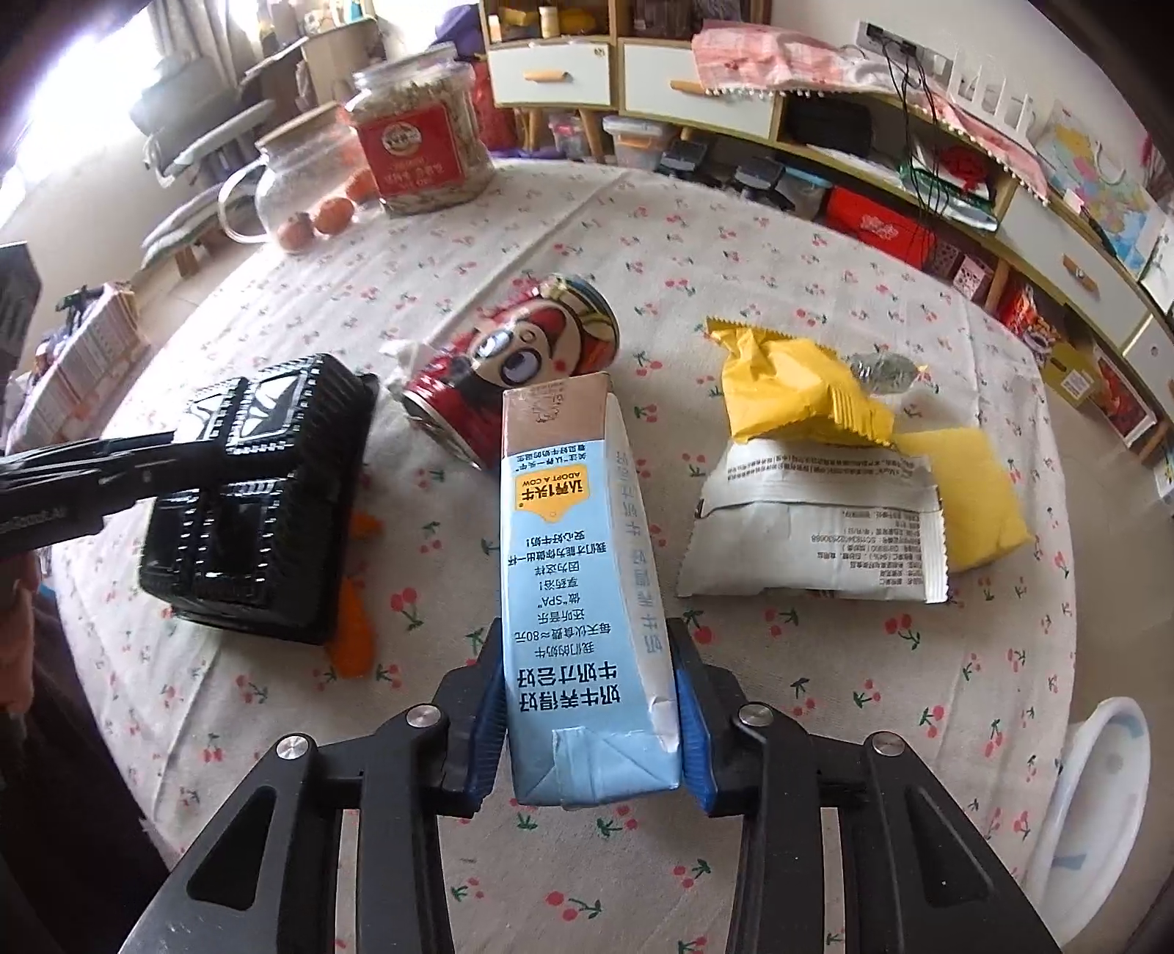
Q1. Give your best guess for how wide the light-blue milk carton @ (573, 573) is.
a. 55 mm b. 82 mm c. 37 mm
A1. c

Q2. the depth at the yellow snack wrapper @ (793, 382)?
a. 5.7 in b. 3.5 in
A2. a

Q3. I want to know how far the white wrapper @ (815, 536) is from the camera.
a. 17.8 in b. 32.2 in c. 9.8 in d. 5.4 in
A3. d

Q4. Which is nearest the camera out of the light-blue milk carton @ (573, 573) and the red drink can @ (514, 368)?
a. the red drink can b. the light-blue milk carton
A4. b

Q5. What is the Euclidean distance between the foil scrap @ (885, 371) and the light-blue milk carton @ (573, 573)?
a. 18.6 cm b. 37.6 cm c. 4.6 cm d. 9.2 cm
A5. a

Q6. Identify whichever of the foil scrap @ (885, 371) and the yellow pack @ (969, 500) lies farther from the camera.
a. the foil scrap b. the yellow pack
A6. a

